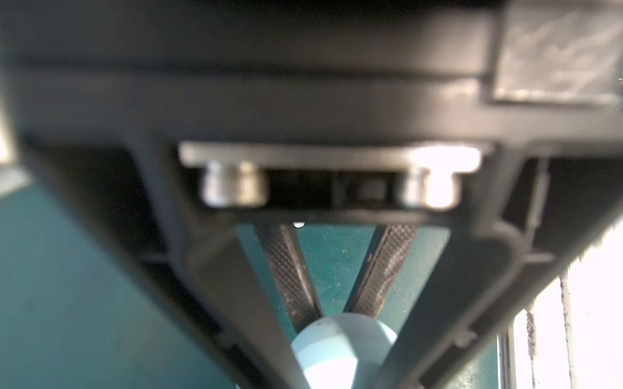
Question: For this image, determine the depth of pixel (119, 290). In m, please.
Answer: I'd say 0.280 m.

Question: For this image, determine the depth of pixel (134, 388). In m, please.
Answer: I'd say 0.244 m.

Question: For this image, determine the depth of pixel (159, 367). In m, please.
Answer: I'd say 0.248 m.

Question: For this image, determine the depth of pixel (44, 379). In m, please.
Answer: I'd say 0.261 m.

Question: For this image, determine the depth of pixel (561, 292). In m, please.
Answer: I'd say 0.212 m.

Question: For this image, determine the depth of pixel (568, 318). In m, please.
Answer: I'd say 0.204 m.

